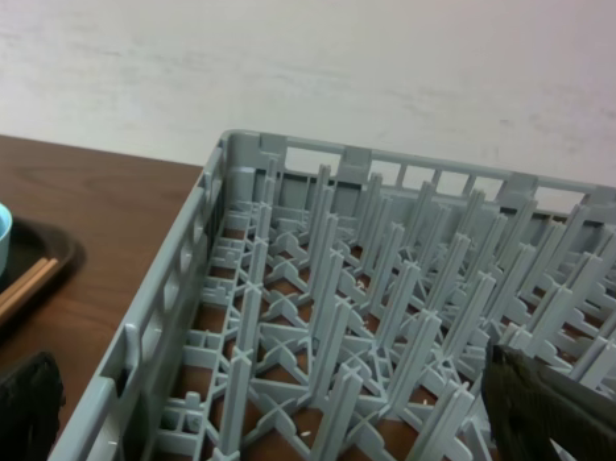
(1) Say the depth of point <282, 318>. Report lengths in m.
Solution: About 0.347 m from the camera.
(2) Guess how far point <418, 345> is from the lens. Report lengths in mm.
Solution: Around 268 mm.
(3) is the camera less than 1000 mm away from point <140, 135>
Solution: Yes
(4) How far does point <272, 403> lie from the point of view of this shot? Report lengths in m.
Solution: Estimated at 0.267 m.
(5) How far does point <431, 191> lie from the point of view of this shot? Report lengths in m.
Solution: Roughly 0.474 m.
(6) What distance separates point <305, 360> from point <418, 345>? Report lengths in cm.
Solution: Approximately 8.5 cm.
